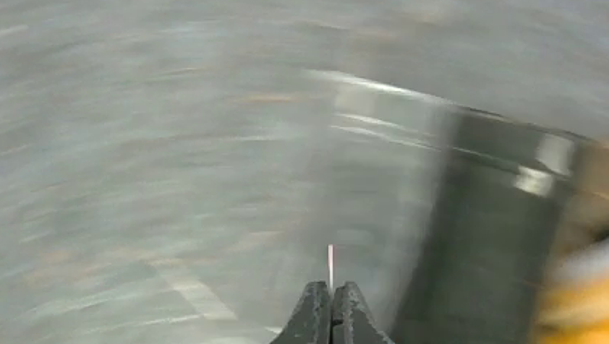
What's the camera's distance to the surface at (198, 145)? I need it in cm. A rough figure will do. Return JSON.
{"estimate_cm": 45}
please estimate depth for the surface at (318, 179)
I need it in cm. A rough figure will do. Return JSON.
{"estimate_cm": 42}
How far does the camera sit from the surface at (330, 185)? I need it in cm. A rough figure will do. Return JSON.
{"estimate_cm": 42}
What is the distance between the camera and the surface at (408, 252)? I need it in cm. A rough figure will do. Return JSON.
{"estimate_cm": 39}
